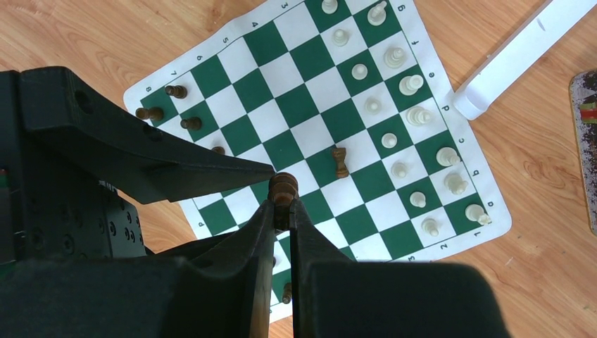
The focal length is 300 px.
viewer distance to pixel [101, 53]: 36 cm.
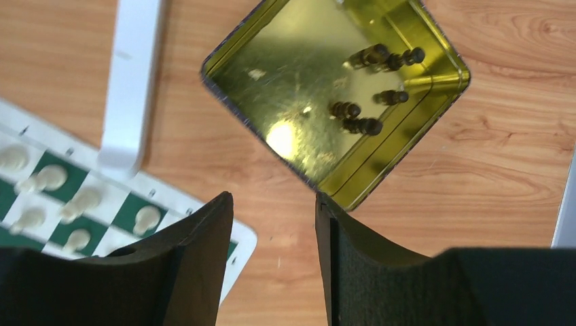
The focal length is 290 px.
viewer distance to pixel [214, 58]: 22 cm.
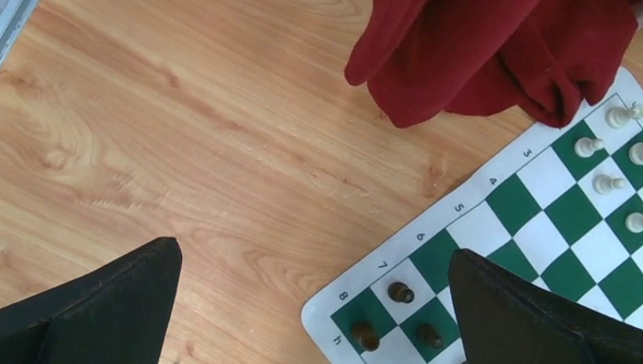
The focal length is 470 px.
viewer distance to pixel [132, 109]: 34 cm.
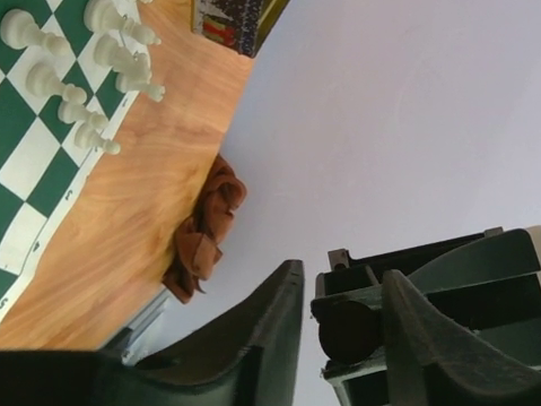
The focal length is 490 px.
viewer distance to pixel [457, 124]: 77 cm.
